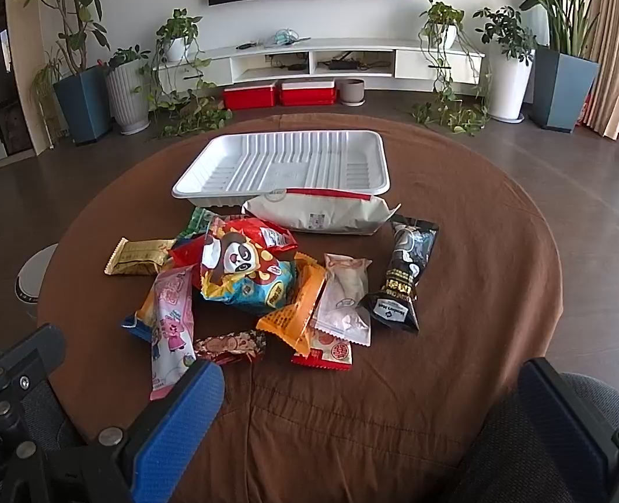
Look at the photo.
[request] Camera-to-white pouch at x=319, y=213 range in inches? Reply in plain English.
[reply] The white pouch at x=319, y=213 sits 14.4 in from the camera.
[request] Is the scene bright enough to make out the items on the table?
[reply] Yes, the room is lit well enough to see the items clearly.
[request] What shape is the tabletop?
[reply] The tabletop is round.
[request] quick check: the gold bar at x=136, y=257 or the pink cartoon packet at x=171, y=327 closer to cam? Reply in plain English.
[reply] Checking the gold bar at x=136, y=257 against the pink cartoon packet at x=171, y=327, the one with less depth is the pink cartoon packet.
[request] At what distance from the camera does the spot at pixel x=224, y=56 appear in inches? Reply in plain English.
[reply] The spot at pixel x=224, y=56 appears at a camera distance of 75.3 in.
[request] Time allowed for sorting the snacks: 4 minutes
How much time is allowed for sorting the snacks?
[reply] The time allowed for sorting the snacks is 4 minutes.
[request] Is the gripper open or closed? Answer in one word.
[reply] Open
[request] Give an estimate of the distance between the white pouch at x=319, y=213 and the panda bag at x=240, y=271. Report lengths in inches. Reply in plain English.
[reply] In the real scene, the white pouch at x=319, y=213 and the panda bag at x=240, y=271 are separated by 6.2 in, point to point.
